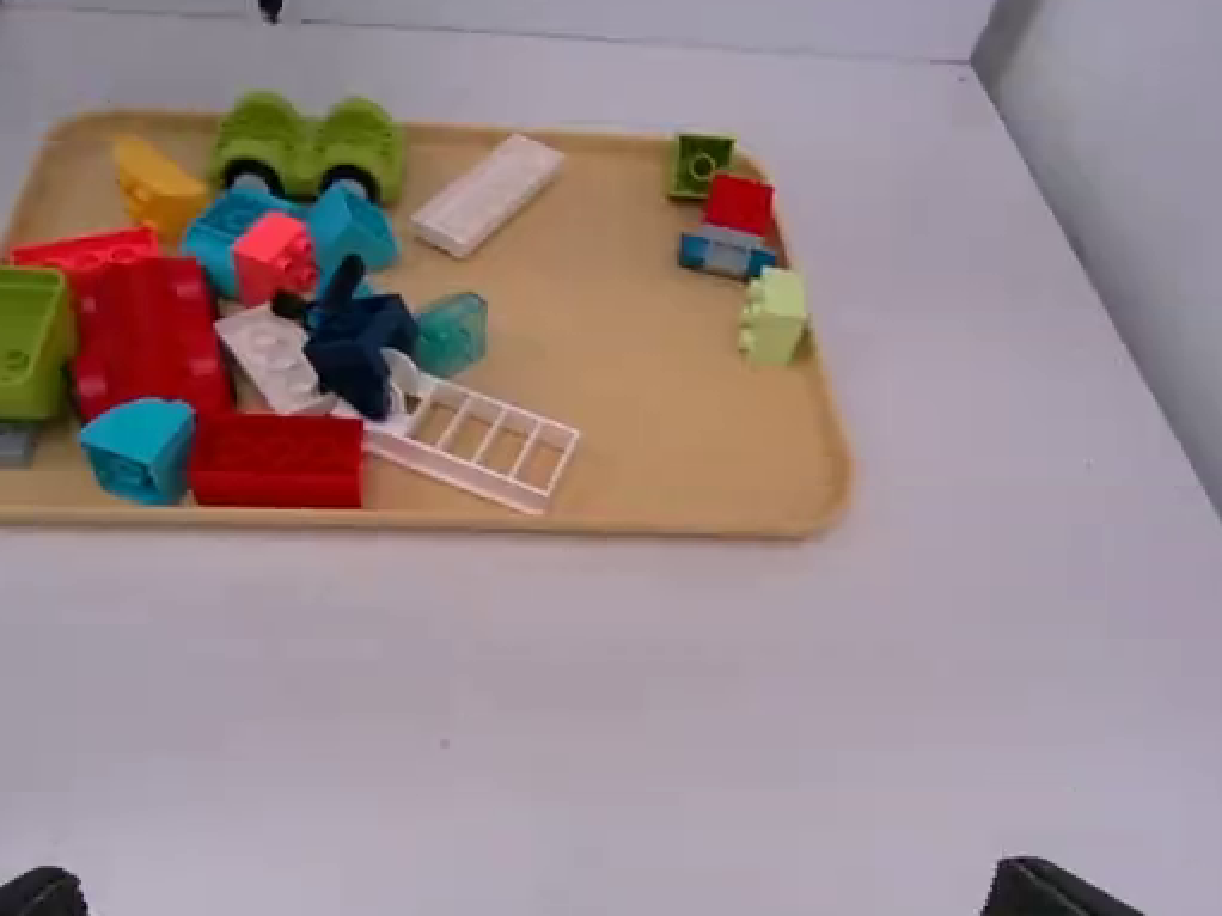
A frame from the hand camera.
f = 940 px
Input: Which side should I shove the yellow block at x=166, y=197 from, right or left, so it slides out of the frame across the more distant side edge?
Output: left
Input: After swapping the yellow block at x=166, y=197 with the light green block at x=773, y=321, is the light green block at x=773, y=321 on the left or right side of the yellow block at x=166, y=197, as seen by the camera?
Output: left
